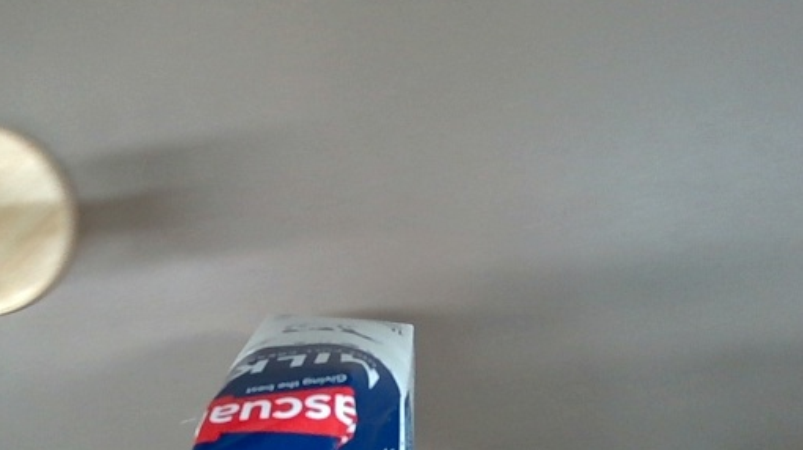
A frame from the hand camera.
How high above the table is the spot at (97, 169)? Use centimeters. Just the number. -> 0.0
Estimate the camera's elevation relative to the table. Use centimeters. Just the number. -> 40.4
